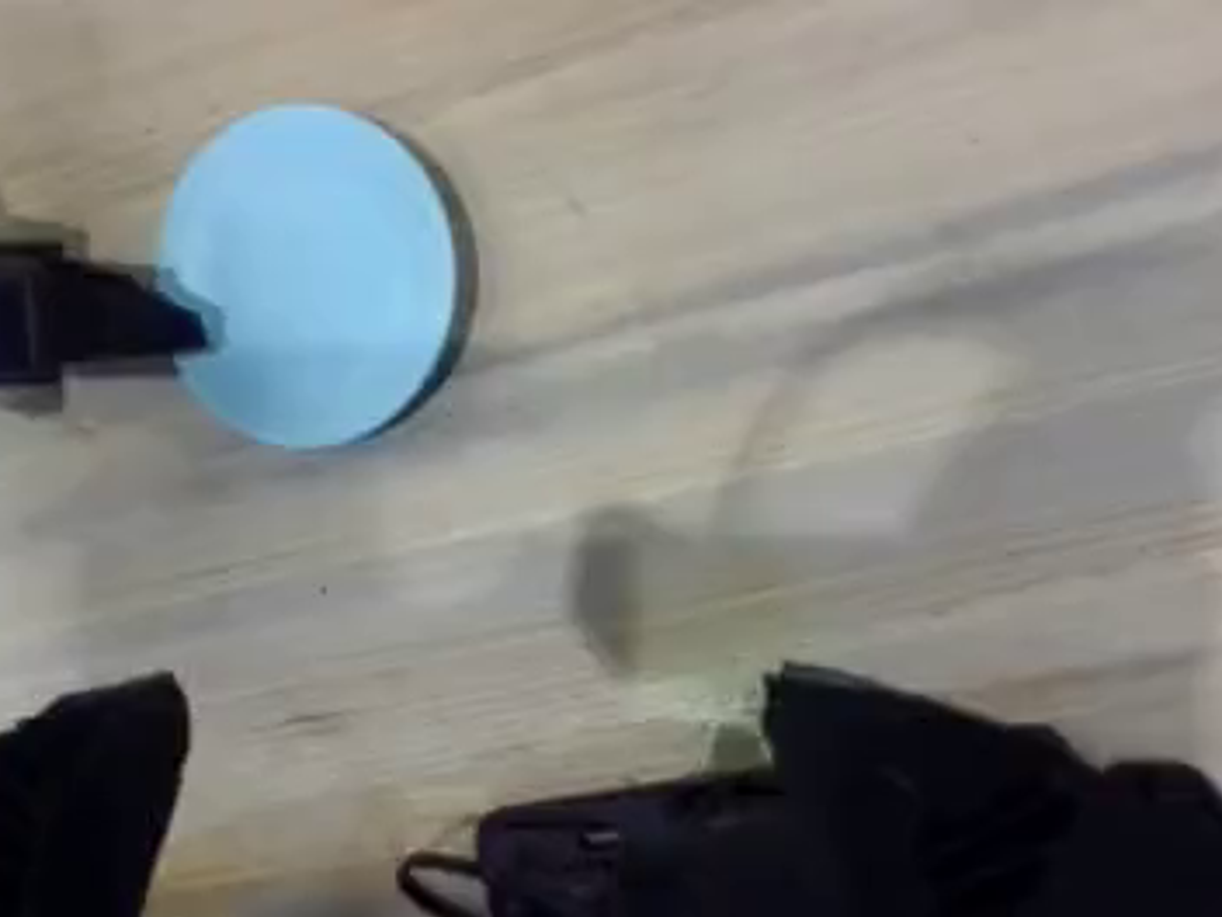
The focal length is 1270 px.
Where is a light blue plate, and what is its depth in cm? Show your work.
Position in the image: (307, 244)
Opposite edges: (310, 105), (310, 446)
Span in pixels = 446 - 105 = 341 px
Physical span ~ 11.4 cm
Distance from the camera = focal length * physical span / span in pixels = 1270 * 11.4 / 341 = 42.5 cm
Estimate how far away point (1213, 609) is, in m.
0.393
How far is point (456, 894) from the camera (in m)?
0.465
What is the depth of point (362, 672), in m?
0.464
